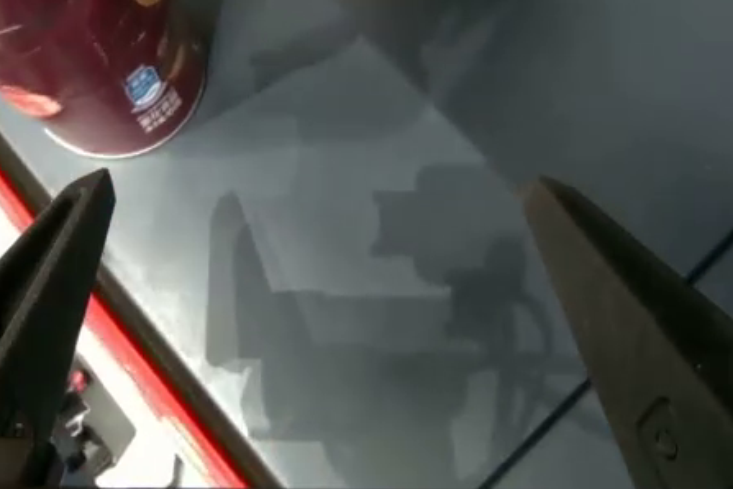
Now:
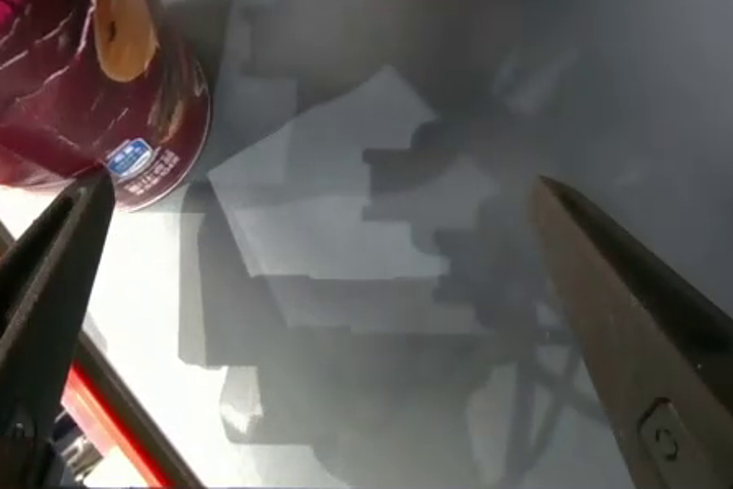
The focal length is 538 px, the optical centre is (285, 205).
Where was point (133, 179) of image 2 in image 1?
[145, 111]
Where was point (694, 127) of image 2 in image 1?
[627, 88]
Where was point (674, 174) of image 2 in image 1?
[611, 128]
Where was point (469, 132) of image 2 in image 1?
[433, 91]
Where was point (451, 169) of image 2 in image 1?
[417, 122]
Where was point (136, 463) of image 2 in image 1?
[142, 370]
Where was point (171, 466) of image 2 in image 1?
[172, 375]
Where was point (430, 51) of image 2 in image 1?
[398, 24]
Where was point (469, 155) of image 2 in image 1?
[433, 110]
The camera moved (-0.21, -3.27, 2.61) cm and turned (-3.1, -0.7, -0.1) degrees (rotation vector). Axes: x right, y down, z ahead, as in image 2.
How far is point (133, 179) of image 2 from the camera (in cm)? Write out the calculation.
In image 1: (145, 111)
Lens distortion: small
Without the rotation = (145, 111) rotated by (3.1, 0.7, 0.1) degrees = (151, 81)
Shift in y = 81 - 179 = -98 px
Pixels from centre = 81 - 205 = -124 px
Depth = (focal length × move down - pixels from centre × move ahead) / shift = (538 × (-3.27) - (-124) × 2.61) / (-98) = (-1759.26 - (-323.64)) / (-98) = -1435.62 / (-98) = 14.6 cm
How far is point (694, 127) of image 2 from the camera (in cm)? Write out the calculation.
In image 1: (627, 88)
Lens distortion: small
Without the rotation = (627, 88) rotated by (3.1, 0.7, 0.1) degrees = (641, 57)
Shift in y = 57 - 127 = -70 px
Pixels from centre = 57 - 205 = -148 px
Depth = (focal length × move down - pixels from centre × move ahead) / shift = (538 × (-3.27) - (-148) × 2.61) / (-70) = (-1759.26 - (-386.28)) / (-70) = -1372.98 / (-70) = 19.6 cm
